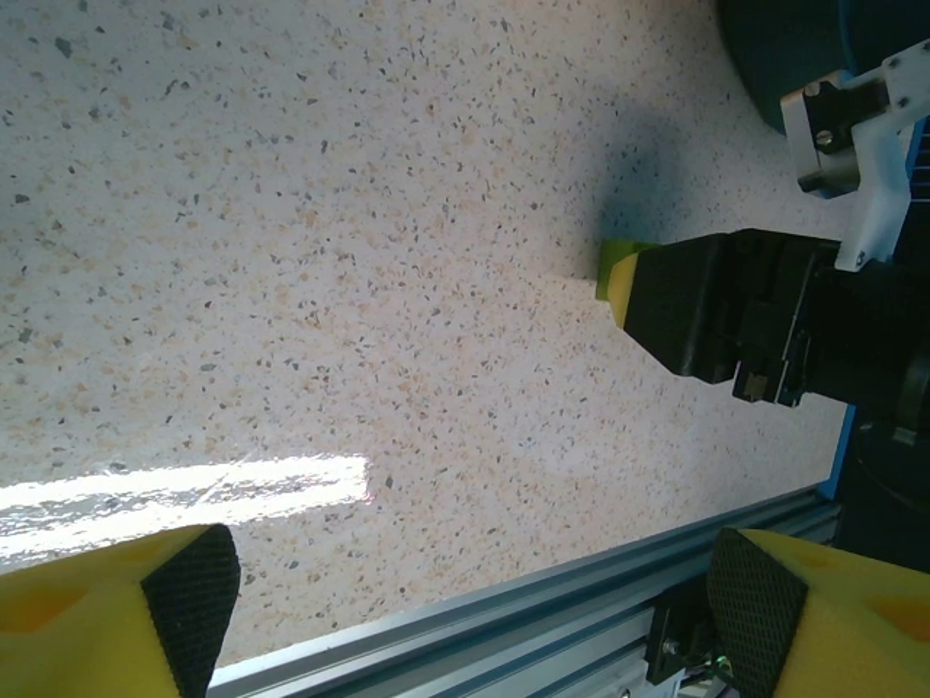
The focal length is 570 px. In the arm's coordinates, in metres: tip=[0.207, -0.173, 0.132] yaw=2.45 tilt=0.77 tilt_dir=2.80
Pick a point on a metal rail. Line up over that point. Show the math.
Metal rail: pixel (581, 583)
Where the gripper would land: (222, 390)
Error right in the picture: about 0.197 m
Error up in the picture: about -0.164 m
Picture right, in the arm's axes = (cos(yaw), sin(yaw)) = (cos(2.45), sin(2.45)) = (-0.770, 0.638)
Picture up, in the arm's axes = (-sin(yaw), cos(yaw)) = (-0.638, -0.770)
Move = error right * picture right + error up * picture up = 0.197 * (-0.770, 0.638) + (-0.164) * (-0.638, -0.770) = (-0.047, 0.252) m
Goal = tip + move = (0.207, -0.173) + (-0.047, 0.252) = (0.160, 0.079) m
Length of the move = sqrt((-0.047)^2 + 0.252^2) = 0.256 m
Already lined up (within 0.02 m)? 0.256 >= 0.02, so no
